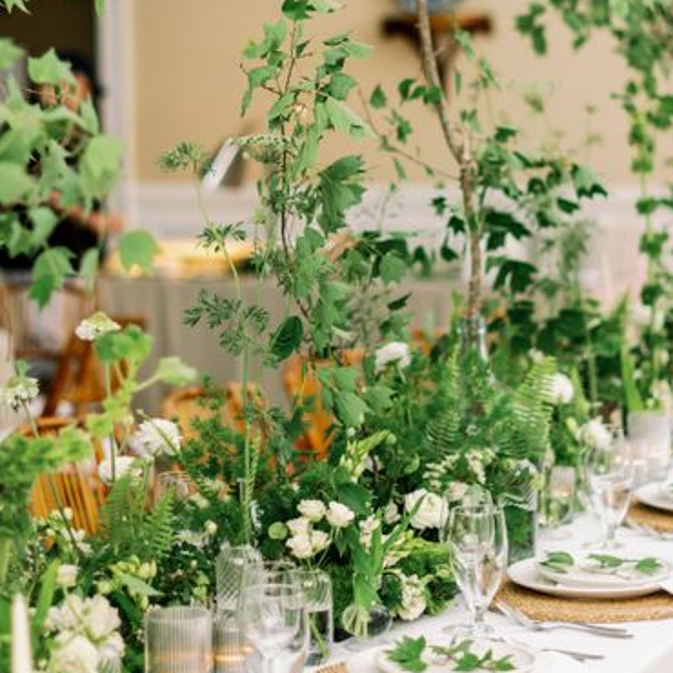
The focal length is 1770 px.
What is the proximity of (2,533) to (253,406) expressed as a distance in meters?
0.67

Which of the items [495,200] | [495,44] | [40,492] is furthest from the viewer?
[495,44]

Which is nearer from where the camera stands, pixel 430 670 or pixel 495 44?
pixel 430 670

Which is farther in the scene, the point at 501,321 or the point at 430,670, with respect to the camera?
the point at 501,321

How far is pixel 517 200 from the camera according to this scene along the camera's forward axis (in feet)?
10.5

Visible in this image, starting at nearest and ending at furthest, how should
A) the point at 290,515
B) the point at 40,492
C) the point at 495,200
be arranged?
the point at 290,515
the point at 40,492
the point at 495,200

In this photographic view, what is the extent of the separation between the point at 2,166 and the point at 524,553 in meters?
1.31

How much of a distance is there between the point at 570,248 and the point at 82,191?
217 centimetres

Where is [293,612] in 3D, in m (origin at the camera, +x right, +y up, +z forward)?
(-0.04, -0.26, 1.70)

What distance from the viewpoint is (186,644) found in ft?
6.17

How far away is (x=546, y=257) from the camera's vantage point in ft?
12.8

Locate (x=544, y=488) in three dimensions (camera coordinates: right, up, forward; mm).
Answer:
(329, -240, 2808)

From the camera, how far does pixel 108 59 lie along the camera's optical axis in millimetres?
9256

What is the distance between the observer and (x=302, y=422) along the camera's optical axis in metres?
2.38

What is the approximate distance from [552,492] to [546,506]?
0.08ft

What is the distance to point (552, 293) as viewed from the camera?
11.1ft

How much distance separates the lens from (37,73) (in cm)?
151

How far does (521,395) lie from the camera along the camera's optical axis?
270 cm

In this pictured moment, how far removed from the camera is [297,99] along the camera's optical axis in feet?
7.40

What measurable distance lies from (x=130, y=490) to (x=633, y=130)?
194 centimetres

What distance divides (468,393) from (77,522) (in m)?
0.86

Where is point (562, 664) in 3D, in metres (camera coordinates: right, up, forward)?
(0.26, -0.37, 2.03)
